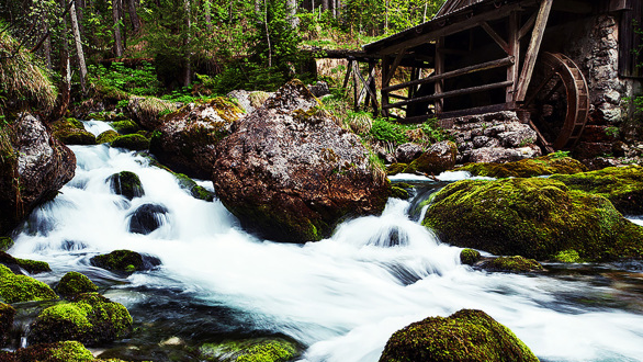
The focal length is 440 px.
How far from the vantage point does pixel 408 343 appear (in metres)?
2.47

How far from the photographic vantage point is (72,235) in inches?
273

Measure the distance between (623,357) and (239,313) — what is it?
3.46 meters

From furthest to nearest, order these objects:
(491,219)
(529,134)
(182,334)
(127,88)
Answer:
(127,88), (529,134), (491,219), (182,334)

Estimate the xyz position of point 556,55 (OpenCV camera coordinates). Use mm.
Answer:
(7224, -3849, 15075)

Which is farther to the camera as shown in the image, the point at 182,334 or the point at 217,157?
the point at 217,157

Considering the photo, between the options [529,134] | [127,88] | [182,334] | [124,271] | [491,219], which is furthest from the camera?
[127,88]

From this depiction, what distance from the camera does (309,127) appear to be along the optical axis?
7846 millimetres

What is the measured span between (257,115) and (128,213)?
3086 mm

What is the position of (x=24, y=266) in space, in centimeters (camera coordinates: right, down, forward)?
(-369, 105, 496)

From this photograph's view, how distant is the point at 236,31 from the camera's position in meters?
18.4

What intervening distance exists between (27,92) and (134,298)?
162 inches

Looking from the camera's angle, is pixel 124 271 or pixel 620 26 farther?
pixel 620 26

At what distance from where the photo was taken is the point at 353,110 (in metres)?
18.5

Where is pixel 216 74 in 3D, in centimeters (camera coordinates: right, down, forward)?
(-447, -437, 1819)

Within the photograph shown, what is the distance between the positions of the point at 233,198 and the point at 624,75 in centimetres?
1242

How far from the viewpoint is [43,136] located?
6.78 m

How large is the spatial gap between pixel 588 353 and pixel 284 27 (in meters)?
15.3

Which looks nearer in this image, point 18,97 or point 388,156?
point 18,97

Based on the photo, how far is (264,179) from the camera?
7.30 metres

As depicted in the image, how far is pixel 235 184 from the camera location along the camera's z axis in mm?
7456

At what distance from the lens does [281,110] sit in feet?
26.1

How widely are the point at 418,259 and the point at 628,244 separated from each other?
116 inches
